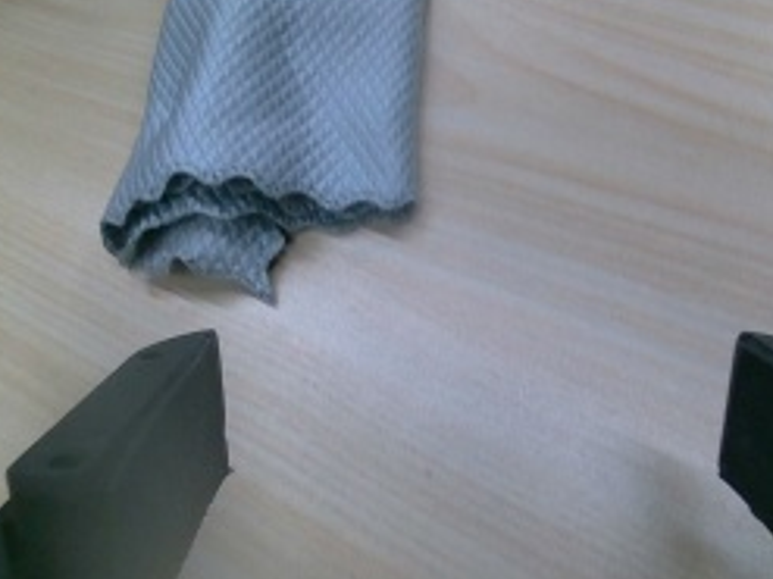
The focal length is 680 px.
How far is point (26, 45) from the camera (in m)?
0.201
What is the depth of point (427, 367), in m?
0.141
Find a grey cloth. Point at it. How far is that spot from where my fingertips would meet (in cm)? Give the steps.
Where the fingertips would meet: pixel (469, 367), depth ≈ 11.2 cm
Grey cloth: pixel (276, 145), depth ≈ 14.9 cm
Forward = object depth - fingertip depth = 14.9 - 11.2 = 3.7 cm
Right of the fingertips ≈ -3.9 cm
Down from the fingertips ≈ -4.6 cm
Straight-line distance = sqrt(forward^2 + right^2 + down^2) = sqrt(3.7^2 + (-3.9)^2 + (-4.6)^2) = 7.1 cm
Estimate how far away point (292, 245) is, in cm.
15.8
